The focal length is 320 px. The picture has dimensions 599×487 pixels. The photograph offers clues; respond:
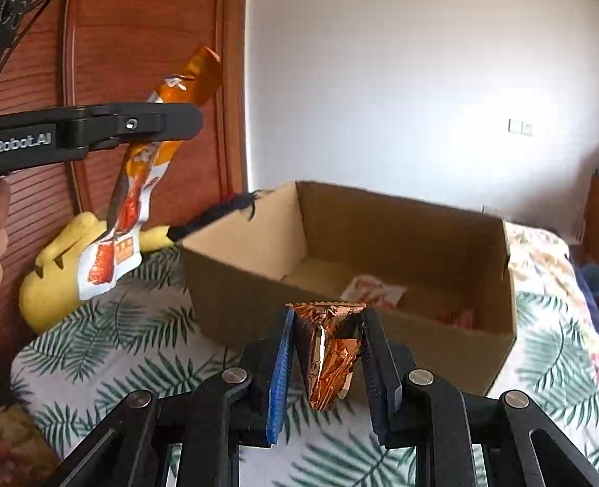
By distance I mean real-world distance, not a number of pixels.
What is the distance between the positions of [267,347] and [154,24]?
1.162 m

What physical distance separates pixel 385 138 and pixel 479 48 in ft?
2.868

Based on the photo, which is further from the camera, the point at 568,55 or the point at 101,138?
the point at 568,55

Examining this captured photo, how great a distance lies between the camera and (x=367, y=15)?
1626 mm

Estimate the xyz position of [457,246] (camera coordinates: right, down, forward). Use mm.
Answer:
(206, 6, 383)

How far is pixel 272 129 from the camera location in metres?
2.267

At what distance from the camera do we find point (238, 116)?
2.136m

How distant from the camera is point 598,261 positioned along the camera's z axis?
125.1cm

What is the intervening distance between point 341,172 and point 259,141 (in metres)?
0.688

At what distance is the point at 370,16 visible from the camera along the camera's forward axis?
1621 mm

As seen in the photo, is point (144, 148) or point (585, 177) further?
point (585, 177)

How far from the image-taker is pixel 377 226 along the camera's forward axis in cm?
43.3

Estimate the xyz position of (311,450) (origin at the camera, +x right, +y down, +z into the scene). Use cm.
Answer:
(0.6, 17.3, 22.8)

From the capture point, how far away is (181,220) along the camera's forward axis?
1.190 metres

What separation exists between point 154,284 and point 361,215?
1.058ft

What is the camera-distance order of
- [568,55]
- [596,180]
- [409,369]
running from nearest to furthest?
[409,369]
[568,55]
[596,180]

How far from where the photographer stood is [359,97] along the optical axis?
1.900 m
